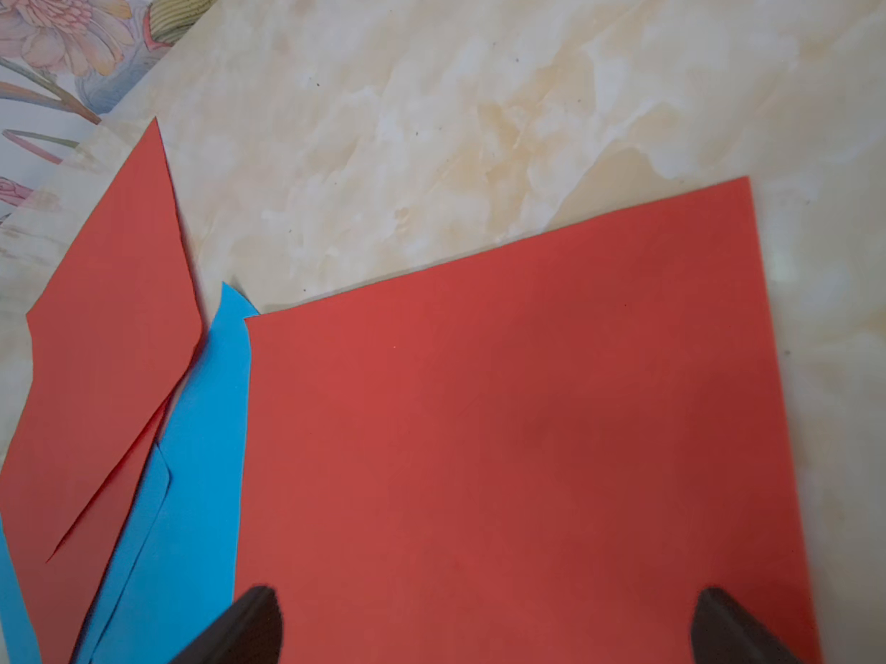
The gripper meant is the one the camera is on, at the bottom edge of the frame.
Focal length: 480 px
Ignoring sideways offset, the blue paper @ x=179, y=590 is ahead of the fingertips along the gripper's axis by 8 centimetres.
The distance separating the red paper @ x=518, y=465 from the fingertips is 4 centimetres.
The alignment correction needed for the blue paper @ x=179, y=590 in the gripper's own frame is 13 centimetres to the left and 9 centimetres down.
